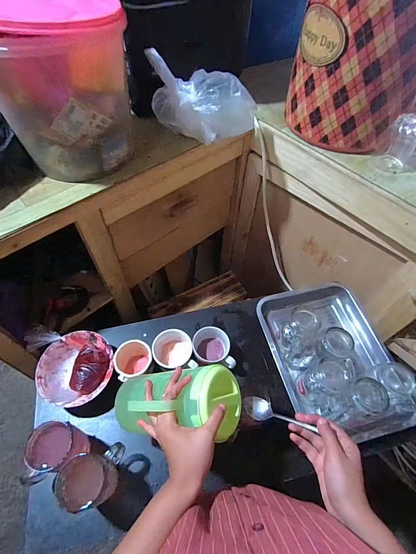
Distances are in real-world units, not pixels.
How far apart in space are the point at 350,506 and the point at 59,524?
0.494 meters

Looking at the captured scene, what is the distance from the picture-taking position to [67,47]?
1.363 feet

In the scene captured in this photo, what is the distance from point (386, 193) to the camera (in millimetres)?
596

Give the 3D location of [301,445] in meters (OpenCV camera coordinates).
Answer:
(0.147, 0.266, 0.460)

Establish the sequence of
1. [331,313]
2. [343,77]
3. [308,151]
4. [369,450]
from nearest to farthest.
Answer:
1. [343,77]
2. [308,151]
3. [331,313]
4. [369,450]

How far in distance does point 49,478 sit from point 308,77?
0.920 m

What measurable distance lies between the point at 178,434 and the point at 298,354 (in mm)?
397

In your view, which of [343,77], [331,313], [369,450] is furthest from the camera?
[369,450]

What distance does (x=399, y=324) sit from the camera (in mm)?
740

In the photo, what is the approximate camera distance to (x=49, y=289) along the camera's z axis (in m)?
0.821

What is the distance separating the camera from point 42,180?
0.586 meters

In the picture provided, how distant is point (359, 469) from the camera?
388 millimetres

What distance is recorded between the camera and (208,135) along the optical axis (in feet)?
2.032

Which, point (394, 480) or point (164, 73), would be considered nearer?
point (164, 73)

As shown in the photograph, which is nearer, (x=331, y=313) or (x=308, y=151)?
(x=308, y=151)

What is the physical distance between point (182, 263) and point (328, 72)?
678 mm

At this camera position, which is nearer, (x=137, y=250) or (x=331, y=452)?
(x=331, y=452)

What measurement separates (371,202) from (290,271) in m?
0.401

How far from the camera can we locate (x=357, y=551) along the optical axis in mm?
242

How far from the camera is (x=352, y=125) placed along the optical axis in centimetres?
60.7

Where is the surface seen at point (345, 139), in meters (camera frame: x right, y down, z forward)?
(0.296, -0.297, 0.632)

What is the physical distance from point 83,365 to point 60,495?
0.749 feet

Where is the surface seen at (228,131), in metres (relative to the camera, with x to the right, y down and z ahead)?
(0.044, -0.321, 0.642)
